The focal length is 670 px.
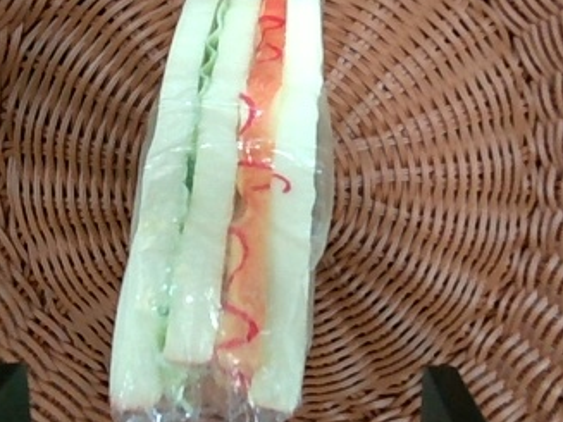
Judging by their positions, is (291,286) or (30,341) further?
(30,341)

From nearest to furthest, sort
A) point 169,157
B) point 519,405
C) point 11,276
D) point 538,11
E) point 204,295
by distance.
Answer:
point 204,295 < point 169,157 < point 538,11 < point 519,405 < point 11,276

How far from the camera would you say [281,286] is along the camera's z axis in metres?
0.17

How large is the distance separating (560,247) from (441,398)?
0.15 metres

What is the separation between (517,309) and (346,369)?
0.07m

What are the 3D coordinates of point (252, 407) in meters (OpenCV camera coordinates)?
(-0.007, 0.048, 0.168)

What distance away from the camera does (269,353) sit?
0.17m

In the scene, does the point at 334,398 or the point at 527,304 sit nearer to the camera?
the point at 527,304

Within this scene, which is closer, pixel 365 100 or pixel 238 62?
pixel 238 62

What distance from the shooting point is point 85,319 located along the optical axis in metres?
0.29

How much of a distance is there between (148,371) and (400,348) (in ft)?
0.49

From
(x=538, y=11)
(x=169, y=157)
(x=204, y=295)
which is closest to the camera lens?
(x=204, y=295)

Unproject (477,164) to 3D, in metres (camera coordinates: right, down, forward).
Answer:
(0.077, -0.019, 0.263)

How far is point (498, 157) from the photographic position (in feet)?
0.86

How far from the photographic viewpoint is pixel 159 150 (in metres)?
0.20

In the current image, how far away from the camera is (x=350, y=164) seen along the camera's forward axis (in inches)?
10.37

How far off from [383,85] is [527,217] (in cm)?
8.3

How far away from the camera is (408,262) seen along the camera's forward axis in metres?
0.28

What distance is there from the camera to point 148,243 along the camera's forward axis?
178mm

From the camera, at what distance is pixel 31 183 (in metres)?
0.27

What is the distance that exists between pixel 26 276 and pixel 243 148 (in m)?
0.14

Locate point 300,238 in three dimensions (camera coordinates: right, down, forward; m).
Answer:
(0.005, 0.007, 0.183)

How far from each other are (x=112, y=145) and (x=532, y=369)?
18.5cm
